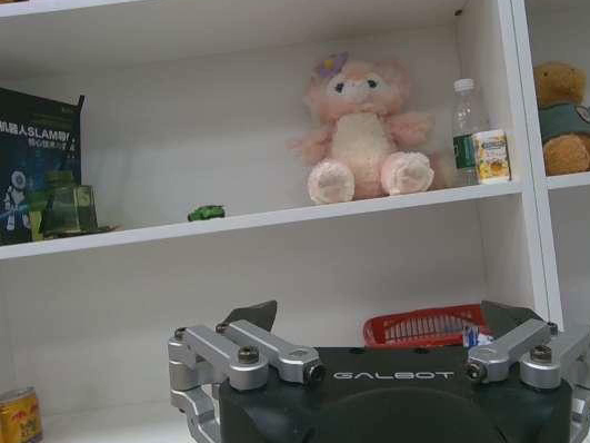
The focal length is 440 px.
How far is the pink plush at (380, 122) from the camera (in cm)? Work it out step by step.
Physical span ≈ 19.8 cm
Edge pixels: (313, 131), (427, 116)
Span in pixels = √((427 − 313)² + (131 − 116)²) = 115 px
Depth = focal length × physical span ÷ span in pixels = 440 × 19.8 ÷ 115 = 75.8 cm
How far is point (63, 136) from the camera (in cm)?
82.8
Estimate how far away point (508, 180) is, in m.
0.660
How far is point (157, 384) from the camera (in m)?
0.873
